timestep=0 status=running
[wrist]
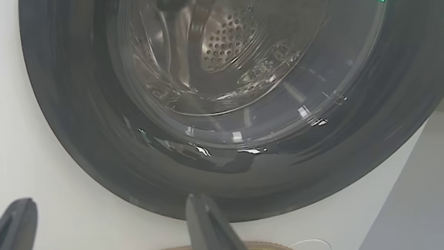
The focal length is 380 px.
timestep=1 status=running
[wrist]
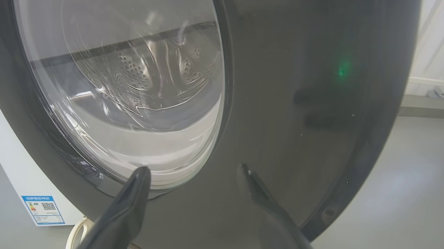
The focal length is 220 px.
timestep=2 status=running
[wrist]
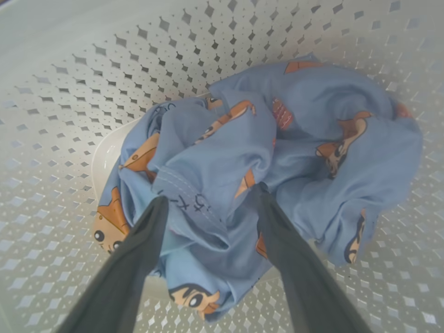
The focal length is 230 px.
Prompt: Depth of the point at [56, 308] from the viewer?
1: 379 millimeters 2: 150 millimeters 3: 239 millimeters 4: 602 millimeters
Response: 2

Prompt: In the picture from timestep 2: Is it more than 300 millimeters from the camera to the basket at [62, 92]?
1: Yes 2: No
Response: 2

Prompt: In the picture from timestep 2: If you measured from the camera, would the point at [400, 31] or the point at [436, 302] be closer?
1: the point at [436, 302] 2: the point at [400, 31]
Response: 2

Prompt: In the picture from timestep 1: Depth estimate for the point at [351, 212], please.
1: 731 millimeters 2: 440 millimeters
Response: 1

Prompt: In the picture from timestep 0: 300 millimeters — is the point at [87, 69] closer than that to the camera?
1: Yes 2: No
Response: 2

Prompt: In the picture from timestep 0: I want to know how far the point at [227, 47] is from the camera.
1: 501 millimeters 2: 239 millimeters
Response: 1

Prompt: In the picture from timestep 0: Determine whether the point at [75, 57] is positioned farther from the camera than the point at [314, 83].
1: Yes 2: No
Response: 2

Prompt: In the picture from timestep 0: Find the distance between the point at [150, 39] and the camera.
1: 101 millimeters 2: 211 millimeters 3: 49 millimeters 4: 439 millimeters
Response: 4

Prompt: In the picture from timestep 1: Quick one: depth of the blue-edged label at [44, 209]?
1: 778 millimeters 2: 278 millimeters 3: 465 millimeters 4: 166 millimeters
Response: 3

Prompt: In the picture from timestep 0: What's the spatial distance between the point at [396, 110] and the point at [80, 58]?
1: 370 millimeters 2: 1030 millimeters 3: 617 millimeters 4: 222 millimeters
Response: 1

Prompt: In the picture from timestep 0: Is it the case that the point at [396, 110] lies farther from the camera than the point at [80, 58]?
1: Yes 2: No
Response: 1

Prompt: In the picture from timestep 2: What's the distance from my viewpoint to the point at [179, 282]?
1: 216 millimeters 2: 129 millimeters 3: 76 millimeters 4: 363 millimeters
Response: 2

